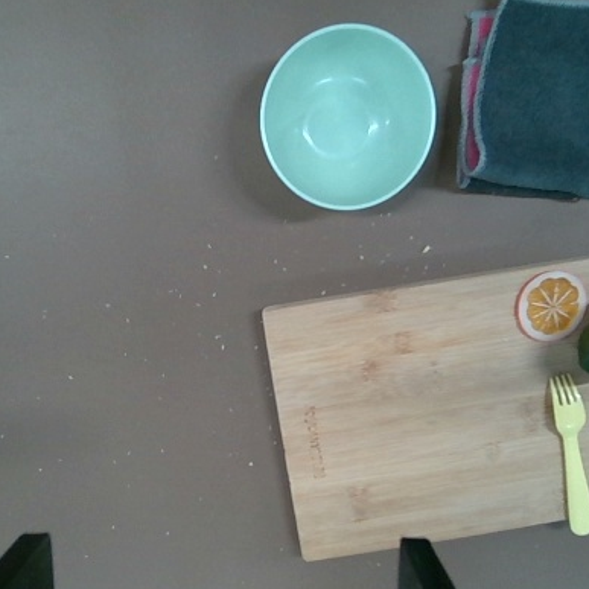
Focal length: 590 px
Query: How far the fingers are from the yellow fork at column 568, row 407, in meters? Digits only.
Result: 0.421
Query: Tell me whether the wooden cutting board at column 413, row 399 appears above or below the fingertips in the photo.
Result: above
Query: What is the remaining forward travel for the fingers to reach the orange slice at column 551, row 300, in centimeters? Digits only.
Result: 31.7
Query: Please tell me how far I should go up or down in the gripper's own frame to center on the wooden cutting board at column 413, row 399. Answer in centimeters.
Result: 3.1 down
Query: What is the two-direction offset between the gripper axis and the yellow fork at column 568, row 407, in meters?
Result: 0.265 to the right, 0.037 down
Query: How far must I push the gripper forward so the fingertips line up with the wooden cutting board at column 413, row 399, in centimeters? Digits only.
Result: 33.1
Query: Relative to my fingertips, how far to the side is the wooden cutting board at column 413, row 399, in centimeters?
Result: 13.5 to the right
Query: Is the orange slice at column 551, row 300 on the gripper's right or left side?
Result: right
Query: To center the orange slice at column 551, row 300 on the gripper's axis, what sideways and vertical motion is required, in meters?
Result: 0.242 to the right, 0.053 up
